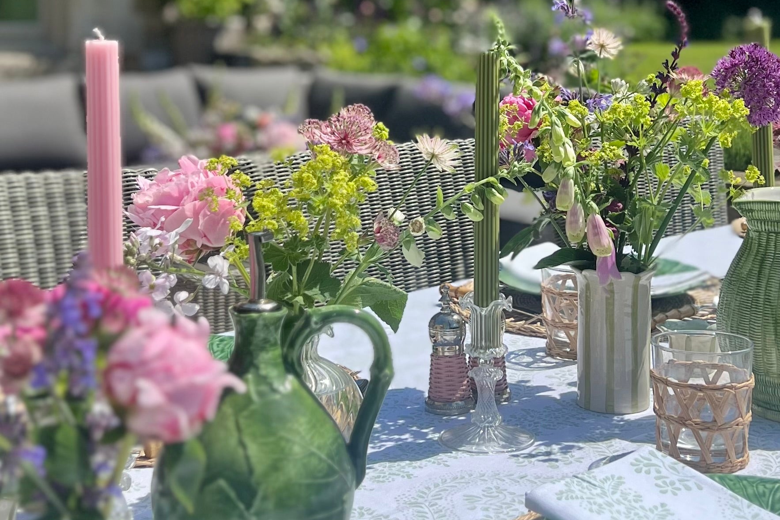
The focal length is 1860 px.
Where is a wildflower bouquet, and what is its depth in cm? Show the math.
Location: (297, 220)
Edge pixels: (131, 240), (501, 194)
Size in the image = sqrt((501 - 131)**2 + (240 - 194)**2) = 373 px
True size ~ 26.3 cm
Distance from the camera = focal length * true size / size in the image = 1860 * 26.3 / 373 = 131.1 cm
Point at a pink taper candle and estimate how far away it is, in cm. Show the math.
Location: (104, 154)
Edge pixels: (97, 31), (106, 269)
Size in the image = sqrt((106 - 97)**2 + (269 - 31)**2) = 238 px
True size ~ 15.4 cm
Distance from the camera = focal length * true size / size in the image = 1860 * 15.4 / 238 = 120.4 cm
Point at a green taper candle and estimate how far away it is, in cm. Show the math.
Location: (487, 171)
Edge pixels: (485, 305), (487, 52)
Size in the image = sqrt((487 - 485)**2 + (305 - 52)**2) = 253 px
True size ~ 19.3 cm
Distance from the camera = focal length * true size / size in the image = 1860 * 19.3 / 253 = 141.9 cm
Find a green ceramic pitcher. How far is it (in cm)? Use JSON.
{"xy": [269, 472], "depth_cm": 108.3}
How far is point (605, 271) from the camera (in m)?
1.421
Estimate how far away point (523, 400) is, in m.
1.524
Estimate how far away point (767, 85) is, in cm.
148.8
